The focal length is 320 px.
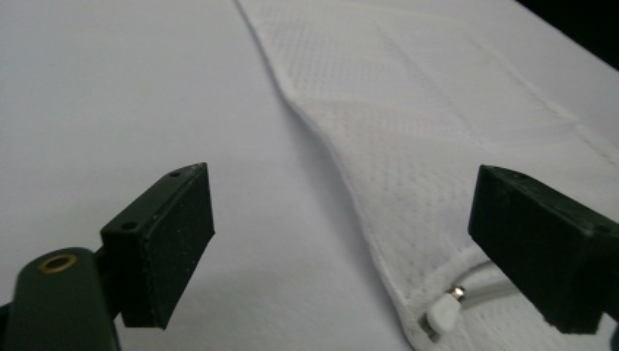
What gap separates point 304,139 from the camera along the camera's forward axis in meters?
0.196

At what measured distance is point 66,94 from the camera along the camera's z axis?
0.171 meters

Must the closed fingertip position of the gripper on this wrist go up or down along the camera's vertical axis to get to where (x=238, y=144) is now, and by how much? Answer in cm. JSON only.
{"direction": "up", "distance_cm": 2.5}

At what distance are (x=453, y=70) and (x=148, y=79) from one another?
27.5cm

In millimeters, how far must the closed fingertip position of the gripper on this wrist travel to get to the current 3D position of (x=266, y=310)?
56

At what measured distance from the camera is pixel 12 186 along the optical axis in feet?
0.440

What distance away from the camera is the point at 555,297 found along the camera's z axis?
0.068 metres

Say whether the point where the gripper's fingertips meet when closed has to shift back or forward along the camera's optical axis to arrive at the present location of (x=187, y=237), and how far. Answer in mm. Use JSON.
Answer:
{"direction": "back", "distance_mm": 35}

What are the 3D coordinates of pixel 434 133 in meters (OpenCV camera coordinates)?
(0.093, -0.031, 0.236)

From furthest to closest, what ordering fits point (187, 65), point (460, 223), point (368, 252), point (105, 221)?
point (187, 65), point (460, 223), point (368, 252), point (105, 221)

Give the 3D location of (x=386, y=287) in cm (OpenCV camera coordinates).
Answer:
(3.6, 5.2, 14.7)

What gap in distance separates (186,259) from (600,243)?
90 mm

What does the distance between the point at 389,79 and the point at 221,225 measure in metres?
0.192

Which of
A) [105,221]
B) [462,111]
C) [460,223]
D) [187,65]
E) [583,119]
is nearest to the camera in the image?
[105,221]

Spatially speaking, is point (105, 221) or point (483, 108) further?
point (483, 108)

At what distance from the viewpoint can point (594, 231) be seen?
0.063 meters

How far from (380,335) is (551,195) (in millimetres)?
89

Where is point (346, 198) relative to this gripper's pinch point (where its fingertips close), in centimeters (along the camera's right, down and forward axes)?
(1.1, 0.5, 6.1)

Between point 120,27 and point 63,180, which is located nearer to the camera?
point 63,180

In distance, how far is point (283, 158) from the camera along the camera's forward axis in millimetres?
181

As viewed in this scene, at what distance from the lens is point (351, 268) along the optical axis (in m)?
0.149

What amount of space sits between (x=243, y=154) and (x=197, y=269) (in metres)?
0.068

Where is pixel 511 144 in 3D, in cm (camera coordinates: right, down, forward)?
(16.5, -2.6, 25.7)

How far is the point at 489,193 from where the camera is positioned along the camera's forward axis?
0.291 feet

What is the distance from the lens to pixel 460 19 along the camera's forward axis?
0.424 meters

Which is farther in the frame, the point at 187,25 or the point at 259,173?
the point at 187,25
